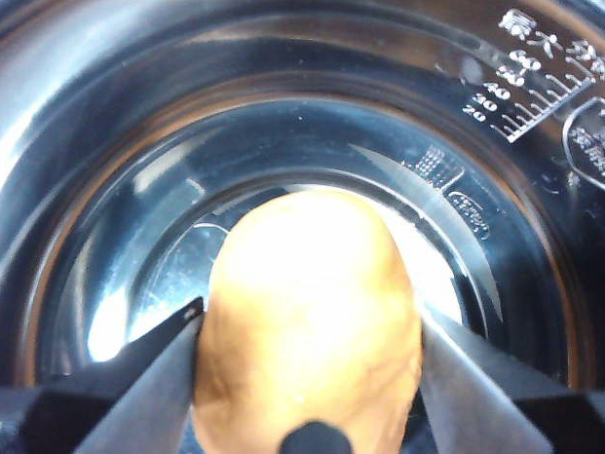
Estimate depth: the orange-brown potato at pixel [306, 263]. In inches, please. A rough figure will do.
Roughly 4 inches.

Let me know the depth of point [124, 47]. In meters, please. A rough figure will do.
Its depth is about 0.11 meters.

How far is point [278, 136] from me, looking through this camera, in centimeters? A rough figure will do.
16 centimeters or so.

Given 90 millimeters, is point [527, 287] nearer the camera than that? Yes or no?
no

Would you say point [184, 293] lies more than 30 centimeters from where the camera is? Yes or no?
no

